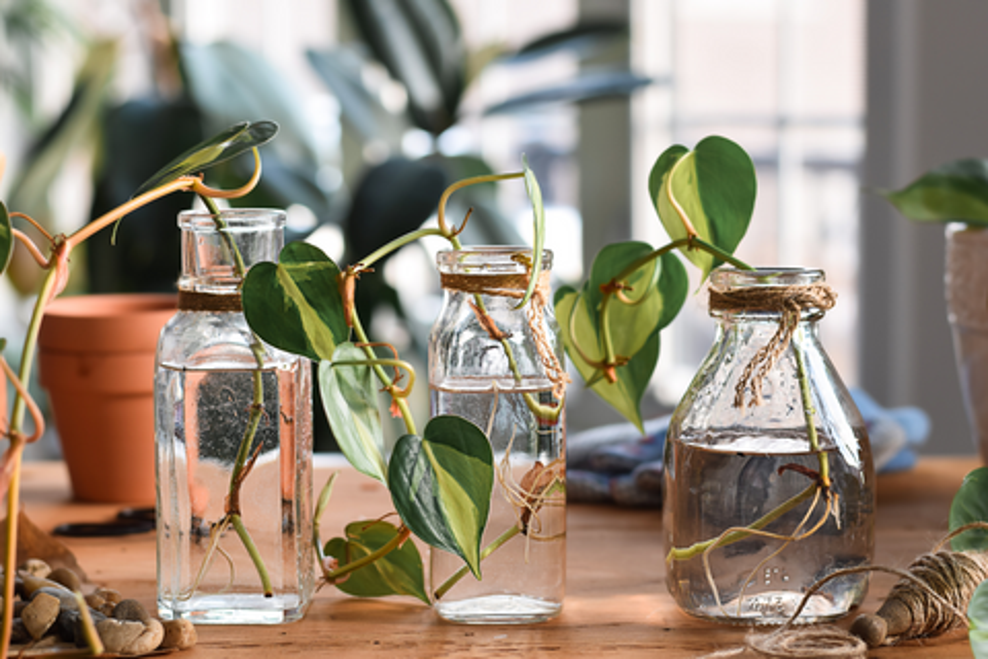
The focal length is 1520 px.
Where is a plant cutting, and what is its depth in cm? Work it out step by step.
Position in the image: (737, 402)
Opposite edges: (659, 159), (803, 620)
Size in pixels = √((803 - 659)² + (620 - 159)²) = 483 px
Actual size ≈ 17.7 cm
Depth = focal length × actual size / size in pixels = 1520 × 17.7 / 483 = 55.7 cm
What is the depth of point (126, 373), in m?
0.73
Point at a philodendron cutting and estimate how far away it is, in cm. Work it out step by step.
Position in the image: (425, 456)
Opposite edges: (359, 262), (445, 592)
Size in pixels = √((445 - 359)² + (592 - 262)²) = 341 px
Actual size ≈ 11.9 cm
Depth = focal length × actual size / size in pixels = 1520 × 11.9 / 341 = 53.0 cm
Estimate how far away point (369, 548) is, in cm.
58.6
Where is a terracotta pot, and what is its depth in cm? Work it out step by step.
Position in the image: (106, 390)
Opposite edges: (99, 295), (110, 501)
Size in pixels = √((110 - 99)² + (501 - 295)²) = 206 px
Actual size ≈ 10.0 cm
Depth = focal length × actual size / size in pixels = 1520 × 10.0 / 206 = 73.8 cm
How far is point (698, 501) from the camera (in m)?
0.56
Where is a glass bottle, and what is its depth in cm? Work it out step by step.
Position in the image: (229, 437)
Opposite edges: (221, 215), (237, 622)
Size in pixels = √((237 - 221)² + (622 - 215)²) = 407 px
Actual size ≈ 15.1 cm
Depth = focal length × actual size / size in pixels = 1520 × 15.1 / 407 = 56.4 cm
